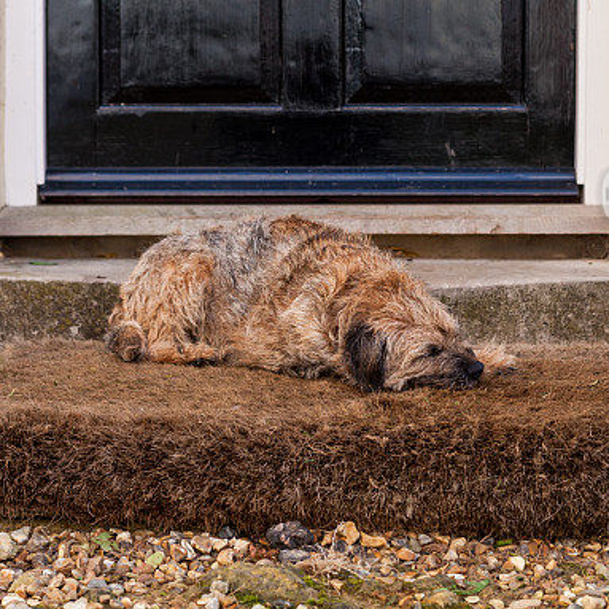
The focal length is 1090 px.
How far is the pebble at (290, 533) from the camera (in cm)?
285.5
